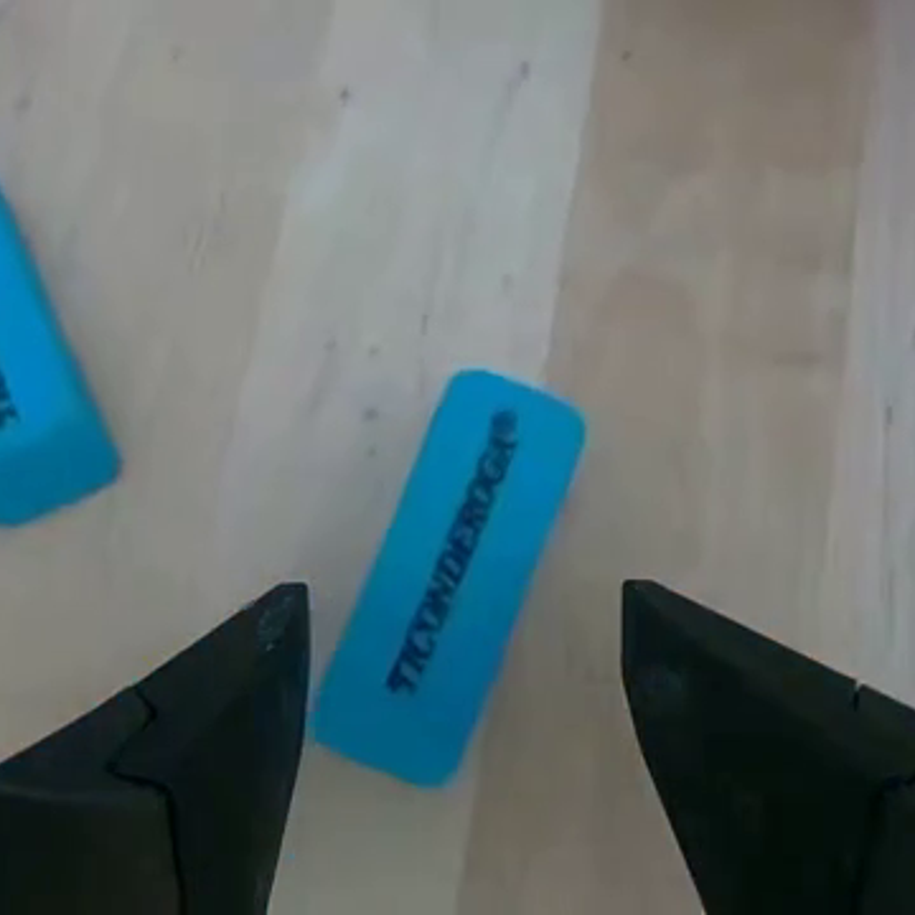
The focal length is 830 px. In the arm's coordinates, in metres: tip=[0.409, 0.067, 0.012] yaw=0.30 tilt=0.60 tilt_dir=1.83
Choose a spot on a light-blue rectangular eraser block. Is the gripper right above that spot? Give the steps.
Light-blue rectangular eraser block: at (413, 672)
Where the gripper would land: (459, 610)
Gap right in the image ≈ -0.006 m
Gap up in the image ≈ -0.008 m
Image right, in the arm's axes = (cos(yaw), sin(yaw)) = (cos(0.30), sin(0.30)) = (0.955, 0.296)
Image up, in the arm's axes = (-sin(yaw), cos(yaw)) = (-0.296, 0.955)
Move = gap right * image right + gap up * image up = -0.006 * (0.955, 0.296) + (-0.008) * (-0.296, 0.955) = (-0.003, -0.009) m
Target = tip + move = (0.409, 0.067) + (-0.003, -0.009) = (0.406, 0.058) m
Distance to move = sqrt((-0.003)^2 + (-0.009)^2) = 0.009 m
Lined up (within 0.02 m)? 0.009 < 0.02, so yes
